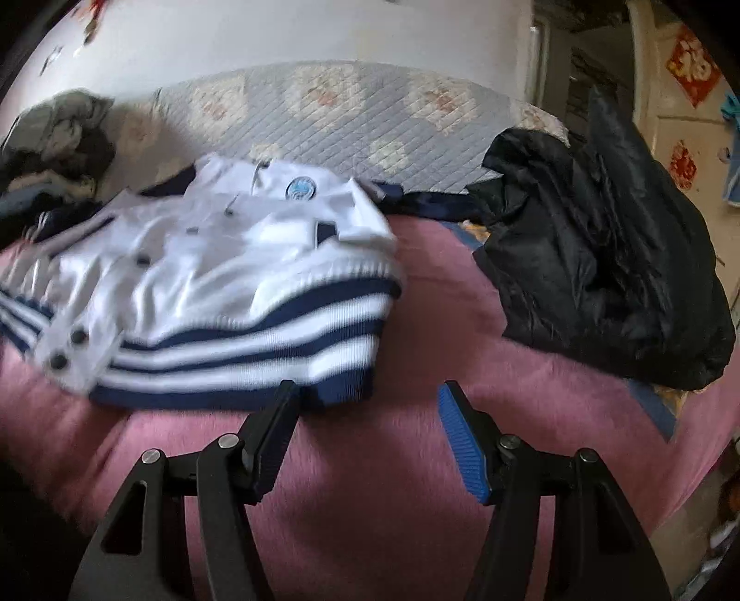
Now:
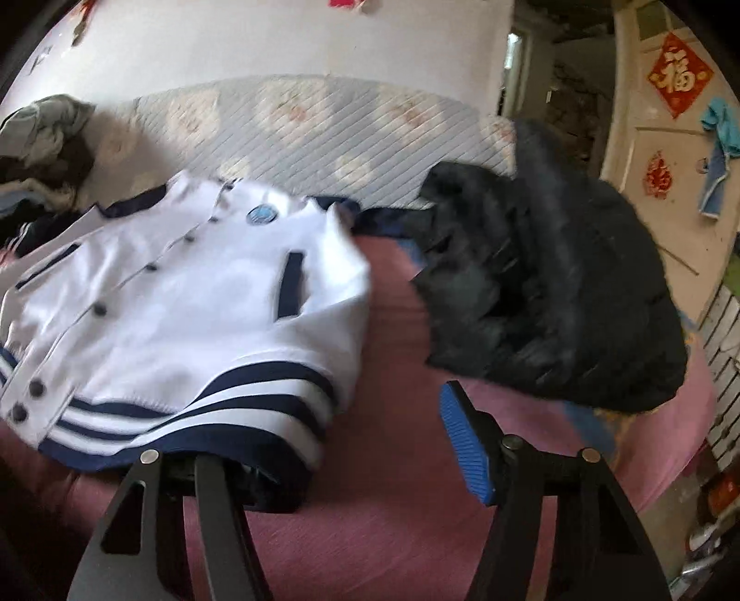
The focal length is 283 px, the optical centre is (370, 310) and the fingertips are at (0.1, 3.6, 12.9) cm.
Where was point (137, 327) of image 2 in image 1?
[182, 279]
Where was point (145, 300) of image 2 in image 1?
[190, 257]
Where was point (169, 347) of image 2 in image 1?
[217, 295]
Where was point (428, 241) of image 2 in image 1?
[499, 210]
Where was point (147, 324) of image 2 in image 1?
[192, 277]
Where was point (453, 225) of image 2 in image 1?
[527, 195]
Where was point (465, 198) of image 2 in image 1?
[544, 166]
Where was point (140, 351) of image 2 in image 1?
[187, 299]
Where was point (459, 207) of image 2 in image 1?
[536, 176]
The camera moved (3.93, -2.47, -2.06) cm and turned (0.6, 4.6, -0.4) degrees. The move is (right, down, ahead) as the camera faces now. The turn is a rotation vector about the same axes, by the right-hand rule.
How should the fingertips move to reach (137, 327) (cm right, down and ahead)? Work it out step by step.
Same point in image 1: (182, 279)
Lens distortion: too large to triangulate
Depth by eye ~ 18.9 cm
Right of the camera ~ -20.8 cm
Down from the camera ~ 1.4 cm
From the fingertips = (right, down, depth) - fingertips = (-20.8, 1.4, 18.9) - (0.1, 3.6, 12.9) = (-20.9, -2.2, 6.0) cm
Between the fingers? no
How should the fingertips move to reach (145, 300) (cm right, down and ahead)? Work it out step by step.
Same point in image 1: (190, 257)
Lens distortion: too large to triangulate
Depth by eye ~ 22.0 cm
Right of the camera ~ -22.7 cm
Down from the camera ~ -1.1 cm
From the fingertips = (right, down, depth) - fingertips = (-22.7, -1.1, 22.0) - (0.1, 3.6, 12.9) = (-22.8, -4.7, 9.1) cm
Between the fingers? no
